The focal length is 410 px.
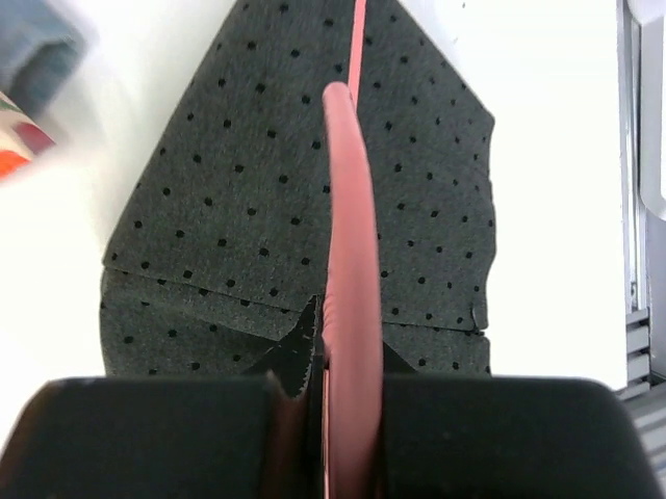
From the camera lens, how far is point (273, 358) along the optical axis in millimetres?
89

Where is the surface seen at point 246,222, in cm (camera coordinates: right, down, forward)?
(-4.8, -1.6, 21.5)

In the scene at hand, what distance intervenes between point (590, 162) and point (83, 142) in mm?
354

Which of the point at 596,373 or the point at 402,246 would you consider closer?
the point at 402,246

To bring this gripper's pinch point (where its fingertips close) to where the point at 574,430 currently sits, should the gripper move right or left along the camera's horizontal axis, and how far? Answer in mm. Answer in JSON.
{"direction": "right", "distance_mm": 20}

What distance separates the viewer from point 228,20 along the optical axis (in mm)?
213

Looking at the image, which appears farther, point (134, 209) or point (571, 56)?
point (571, 56)

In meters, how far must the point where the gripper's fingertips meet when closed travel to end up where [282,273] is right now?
0.072

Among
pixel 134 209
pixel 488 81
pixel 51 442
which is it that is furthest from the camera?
pixel 488 81

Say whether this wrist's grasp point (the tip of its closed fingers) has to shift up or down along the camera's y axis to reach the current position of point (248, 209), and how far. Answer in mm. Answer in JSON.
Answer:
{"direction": "up", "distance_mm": 43}

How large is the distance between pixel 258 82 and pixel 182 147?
0.169 feet

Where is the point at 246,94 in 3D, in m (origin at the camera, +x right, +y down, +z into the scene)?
(-0.047, -0.082, 0.209)

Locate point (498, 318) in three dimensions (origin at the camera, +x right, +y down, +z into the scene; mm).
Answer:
(126, 51, 317)

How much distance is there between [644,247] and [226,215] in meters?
0.367

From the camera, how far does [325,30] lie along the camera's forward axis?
0.210 meters

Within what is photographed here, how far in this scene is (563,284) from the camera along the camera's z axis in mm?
330

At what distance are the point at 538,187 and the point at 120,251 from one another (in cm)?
28.8

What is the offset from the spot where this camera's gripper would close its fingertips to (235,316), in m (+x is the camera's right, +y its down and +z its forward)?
(-0.052, 0.014, 0.065)

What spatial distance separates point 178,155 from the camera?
20.9cm

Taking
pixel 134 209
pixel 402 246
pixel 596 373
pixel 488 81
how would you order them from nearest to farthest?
pixel 134 209, pixel 402 246, pixel 488 81, pixel 596 373

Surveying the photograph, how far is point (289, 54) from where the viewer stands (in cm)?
20.9

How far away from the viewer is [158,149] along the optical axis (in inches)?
8.23

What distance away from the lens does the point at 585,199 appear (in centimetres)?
32.2

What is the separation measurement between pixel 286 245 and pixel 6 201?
15.6cm

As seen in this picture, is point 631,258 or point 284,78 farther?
point 631,258

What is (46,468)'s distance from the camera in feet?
0.096

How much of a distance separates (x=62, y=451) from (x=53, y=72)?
254 millimetres
